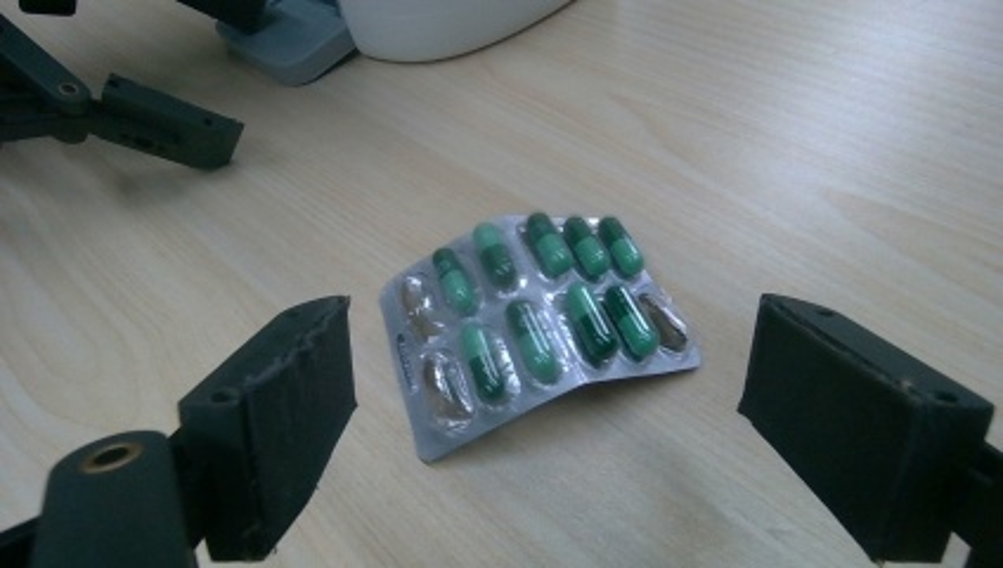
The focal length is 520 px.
**How long would the green-capsule blister pack at x=531, y=313 be if I held it up to a ruler? Report lengths in cm.**
about 7.7 cm

